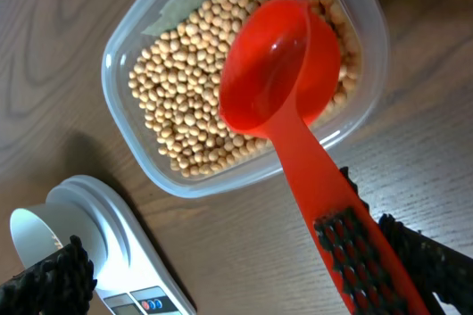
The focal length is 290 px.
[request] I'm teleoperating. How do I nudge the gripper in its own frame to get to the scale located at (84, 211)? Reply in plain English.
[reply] It's 0.153 metres left, 0.118 metres down and 0.188 metres forward.
